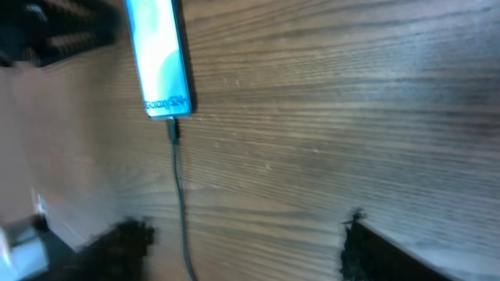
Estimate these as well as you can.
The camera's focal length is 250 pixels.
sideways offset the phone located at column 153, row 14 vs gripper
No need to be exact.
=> 3 inches left
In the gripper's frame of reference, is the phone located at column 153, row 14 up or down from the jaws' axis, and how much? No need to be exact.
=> 3 inches up
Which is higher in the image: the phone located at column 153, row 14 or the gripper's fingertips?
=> the phone located at column 153, row 14
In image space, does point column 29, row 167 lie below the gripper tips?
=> no
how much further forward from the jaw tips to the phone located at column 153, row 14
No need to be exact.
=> 7 inches
